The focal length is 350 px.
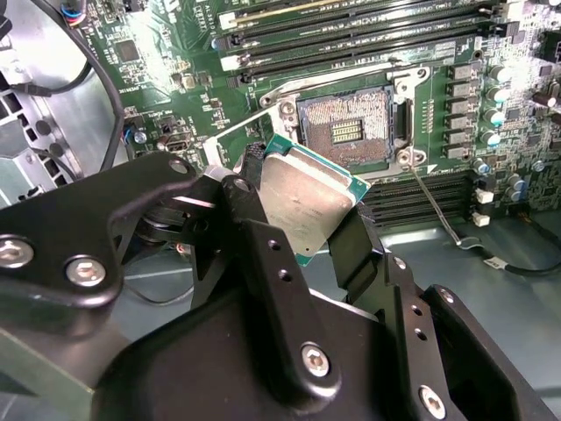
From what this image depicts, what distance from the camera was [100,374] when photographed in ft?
0.198

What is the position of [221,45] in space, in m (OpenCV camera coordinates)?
(-0.031, -0.088, 0.187)

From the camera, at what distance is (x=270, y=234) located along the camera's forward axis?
9.4cm

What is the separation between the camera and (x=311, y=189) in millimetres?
143

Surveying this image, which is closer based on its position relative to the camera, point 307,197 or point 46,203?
point 46,203

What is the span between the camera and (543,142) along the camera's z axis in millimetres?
231

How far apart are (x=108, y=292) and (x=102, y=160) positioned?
21.9cm

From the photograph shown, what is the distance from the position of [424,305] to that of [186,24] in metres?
0.187

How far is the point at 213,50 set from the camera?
0.660 feet

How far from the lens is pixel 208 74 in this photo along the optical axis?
0.209 meters

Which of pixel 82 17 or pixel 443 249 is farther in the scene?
pixel 443 249

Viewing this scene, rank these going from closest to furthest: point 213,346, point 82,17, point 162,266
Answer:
point 213,346 < point 82,17 < point 162,266

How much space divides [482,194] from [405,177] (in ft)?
0.168

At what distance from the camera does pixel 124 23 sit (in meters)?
0.193

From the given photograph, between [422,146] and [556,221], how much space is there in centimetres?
12.1

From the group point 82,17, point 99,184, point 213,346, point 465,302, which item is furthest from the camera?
point 465,302

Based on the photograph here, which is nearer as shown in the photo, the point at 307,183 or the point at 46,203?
the point at 46,203

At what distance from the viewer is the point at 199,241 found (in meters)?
0.116

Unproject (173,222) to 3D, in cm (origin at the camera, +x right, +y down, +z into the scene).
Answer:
(-3.4, 0.5, 11.1)

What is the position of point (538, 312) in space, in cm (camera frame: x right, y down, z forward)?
(15.0, 6.1, 19.9)

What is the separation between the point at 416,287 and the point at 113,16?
207 mm

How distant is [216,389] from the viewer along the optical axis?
0.195 feet
